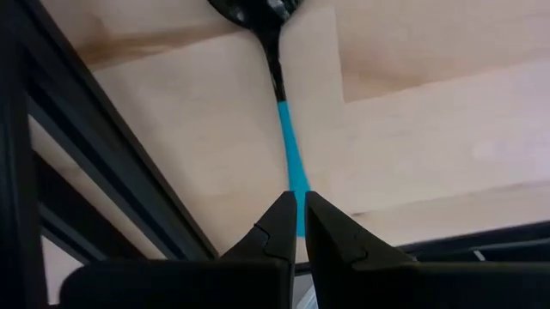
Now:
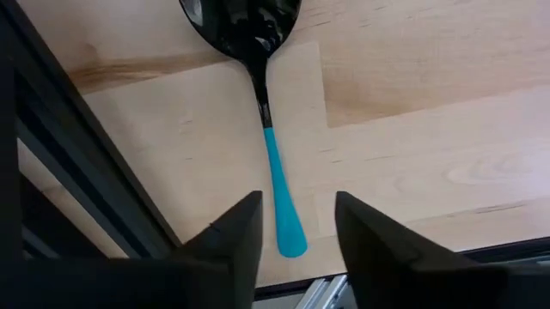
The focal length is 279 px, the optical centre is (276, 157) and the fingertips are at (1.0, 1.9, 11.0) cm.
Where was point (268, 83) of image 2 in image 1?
[281, 54]
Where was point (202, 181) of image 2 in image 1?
[214, 160]
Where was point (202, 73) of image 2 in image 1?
[212, 45]
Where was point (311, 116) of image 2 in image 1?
[327, 90]
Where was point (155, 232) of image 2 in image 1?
[170, 212]
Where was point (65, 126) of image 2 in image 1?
[77, 106]
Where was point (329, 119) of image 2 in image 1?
[346, 94]
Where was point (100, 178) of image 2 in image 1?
[113, 157]
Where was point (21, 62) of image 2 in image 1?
[27, 37]
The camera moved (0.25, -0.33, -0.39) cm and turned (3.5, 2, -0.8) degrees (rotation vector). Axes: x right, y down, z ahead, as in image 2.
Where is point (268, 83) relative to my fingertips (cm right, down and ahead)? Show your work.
Match in image 1: (281, 54)
Lens distortion: small
With the camera's turn undone = (281, 54) rotated by (-3.5, -2, 0.8) degrees = (273, 73)
Parallax in y = 73 − 83 = -10 px
Pixels from centre = 73 − 157 = -84 px
Depth = (focal length × move down − pixels from centre × move ahead) / parallax = (279 × (-0.33) − (-84) × (-0.39)) / (-10) = (-92.07 − 32.76) / (-10) = -124.83 / (-10) = 12.5 cm
Right of the camera = (x − centre x) × depth / focal length = (268 − 276) × 12.5 / 279 = -0.4 cm
Down from the camera = (y − centre y) × depth / focal length = (83 − 157) × 12.5 / 279 = -3.3 cm
From the fingertips = (right, down, depth) − fingertips = (-0.4, -3.3, 12.5) − (1.0, 1.9, 11.0) = (-1.4, -5.2, 1.5) cm
Between the fingers? no
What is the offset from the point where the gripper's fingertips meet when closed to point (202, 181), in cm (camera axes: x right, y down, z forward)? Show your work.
Match in image 1: (214, 160)
Lens distortion: small
With the camera's turn undone = (214, 160) rotated by (-3.5, -2, 0.8) degrees = (203, 176)
Parallax in y = 176 − 181 = -5 px, too small to triangulate
Estimated depth ≈ 17.1 cm
Right of the camera = (x − centre x) × depth / focal length = (202 − 276) × 17.1 / 279 = -4.5 cm
Down from the camera = (y − centre y) × depth / focal length = (181 − 157) × 17.1 / 279 = 1.5 cm
From the fingertips = (right, down, depth) − fingertips = (-4.5, 1.5, 17.1) − (1.0, 1.9, 11.0) = (-5.5, -0.4, 6.1) cm
Between the fingers? no
